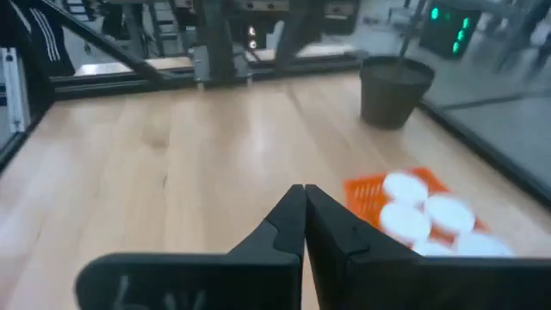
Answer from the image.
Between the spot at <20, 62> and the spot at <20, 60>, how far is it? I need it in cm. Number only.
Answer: 0.3
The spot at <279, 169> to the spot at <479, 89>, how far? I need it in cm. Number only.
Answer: 286.5
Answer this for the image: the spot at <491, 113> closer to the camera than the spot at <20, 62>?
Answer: no
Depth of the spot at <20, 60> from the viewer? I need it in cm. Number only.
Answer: 48.5
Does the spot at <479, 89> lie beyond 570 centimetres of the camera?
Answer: no
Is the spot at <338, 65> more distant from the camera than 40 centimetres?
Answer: yes
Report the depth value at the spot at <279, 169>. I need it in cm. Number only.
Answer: 41.4
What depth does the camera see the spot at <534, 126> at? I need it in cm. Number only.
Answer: 208.6
